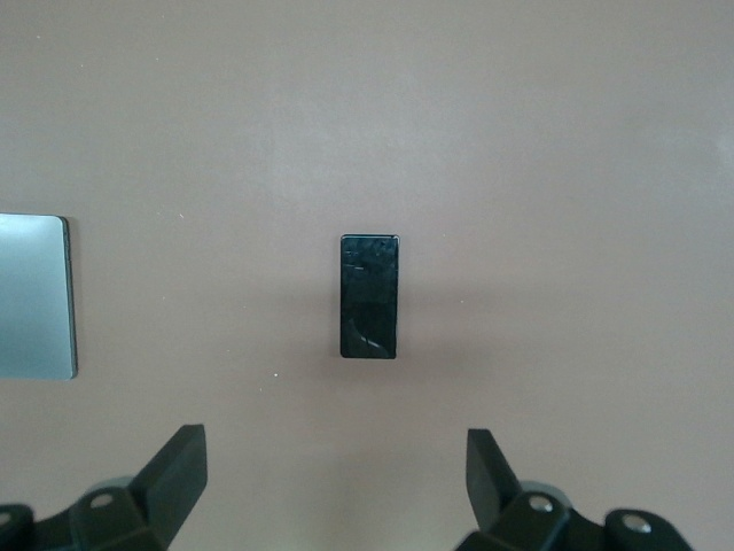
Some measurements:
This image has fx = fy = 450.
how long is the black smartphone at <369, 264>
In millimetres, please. 154 mm
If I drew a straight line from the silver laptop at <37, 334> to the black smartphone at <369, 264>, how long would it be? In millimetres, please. 436 mm
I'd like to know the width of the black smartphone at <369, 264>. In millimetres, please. 70 mm
